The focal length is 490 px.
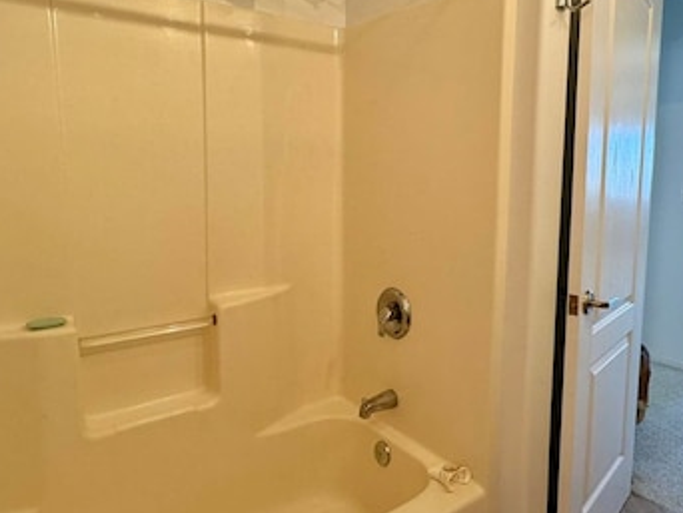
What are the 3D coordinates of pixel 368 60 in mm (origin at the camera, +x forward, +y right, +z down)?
(1734, 113, -719)

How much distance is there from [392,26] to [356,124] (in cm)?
38

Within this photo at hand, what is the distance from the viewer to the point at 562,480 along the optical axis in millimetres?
1401

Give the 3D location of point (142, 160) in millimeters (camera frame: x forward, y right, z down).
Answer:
(1575, -599, -305)

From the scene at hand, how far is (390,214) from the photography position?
1.71 metres

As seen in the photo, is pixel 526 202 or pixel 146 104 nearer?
pixel 526 202

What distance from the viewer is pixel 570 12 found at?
1.21 metres

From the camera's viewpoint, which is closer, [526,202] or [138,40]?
[526,202]

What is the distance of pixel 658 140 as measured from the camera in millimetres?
2979

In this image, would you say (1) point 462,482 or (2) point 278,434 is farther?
(2) point 278,434

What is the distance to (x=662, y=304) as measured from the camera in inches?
119

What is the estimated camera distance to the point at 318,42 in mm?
1817

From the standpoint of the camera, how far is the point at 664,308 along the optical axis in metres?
3.00

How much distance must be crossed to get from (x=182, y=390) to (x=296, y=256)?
0.60 m

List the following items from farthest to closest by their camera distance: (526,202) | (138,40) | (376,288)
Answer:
(376,288) → (138,40) → (526,202)

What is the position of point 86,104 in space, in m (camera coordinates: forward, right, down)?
(1.48, -0.72, -0.45)

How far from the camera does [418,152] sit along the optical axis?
1.57 m

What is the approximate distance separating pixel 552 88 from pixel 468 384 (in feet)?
2.91

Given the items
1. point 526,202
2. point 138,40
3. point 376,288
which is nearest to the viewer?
point 526,202

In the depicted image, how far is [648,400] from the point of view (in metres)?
2.52

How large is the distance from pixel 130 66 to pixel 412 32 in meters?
0.88

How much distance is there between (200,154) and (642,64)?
4.91ft

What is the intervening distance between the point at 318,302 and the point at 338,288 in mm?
102
